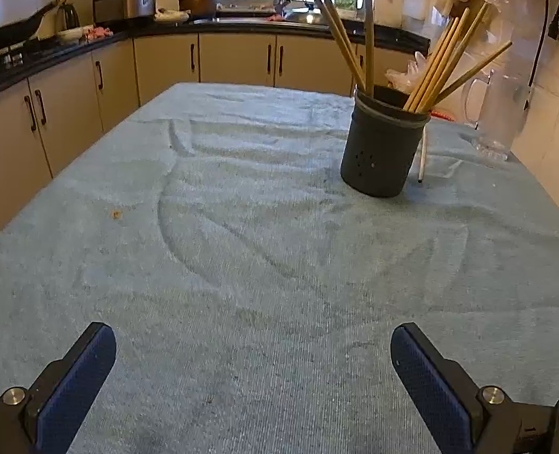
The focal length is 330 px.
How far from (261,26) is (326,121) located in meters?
1.099

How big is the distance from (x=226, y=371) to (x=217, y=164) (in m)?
0.238

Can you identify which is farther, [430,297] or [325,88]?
[325,88]

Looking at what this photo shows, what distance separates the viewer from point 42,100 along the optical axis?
2.731 feet

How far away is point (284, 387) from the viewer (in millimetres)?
168

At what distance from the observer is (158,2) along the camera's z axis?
1.598 meters

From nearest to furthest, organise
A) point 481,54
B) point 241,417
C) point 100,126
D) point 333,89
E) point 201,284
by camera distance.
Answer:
point 241,417, point 201,284, point 481,54, point 100,126, point 333,89

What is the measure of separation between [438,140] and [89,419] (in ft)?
1.884

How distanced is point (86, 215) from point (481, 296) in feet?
1.184

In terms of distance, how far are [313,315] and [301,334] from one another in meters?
0.018

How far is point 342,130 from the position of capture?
1.516 ft

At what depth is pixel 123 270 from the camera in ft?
0.726

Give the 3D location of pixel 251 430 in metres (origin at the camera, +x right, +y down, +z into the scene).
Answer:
(-0.013, 0.106, 0.146)

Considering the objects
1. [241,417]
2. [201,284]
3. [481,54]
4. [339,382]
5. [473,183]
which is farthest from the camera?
[481,54]

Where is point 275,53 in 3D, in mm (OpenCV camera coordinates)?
(-8, -801, 1350)

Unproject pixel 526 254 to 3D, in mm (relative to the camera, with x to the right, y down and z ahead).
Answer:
(276, 29, 284)

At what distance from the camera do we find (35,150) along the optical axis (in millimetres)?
853

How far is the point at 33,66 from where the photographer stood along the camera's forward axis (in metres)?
0.744

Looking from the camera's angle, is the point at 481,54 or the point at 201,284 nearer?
the point at 201,284

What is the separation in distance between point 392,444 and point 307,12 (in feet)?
5.727

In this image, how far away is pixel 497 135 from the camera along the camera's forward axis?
472 mm

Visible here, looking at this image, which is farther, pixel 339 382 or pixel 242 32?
pixel 242 32

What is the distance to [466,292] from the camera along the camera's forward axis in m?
0.236
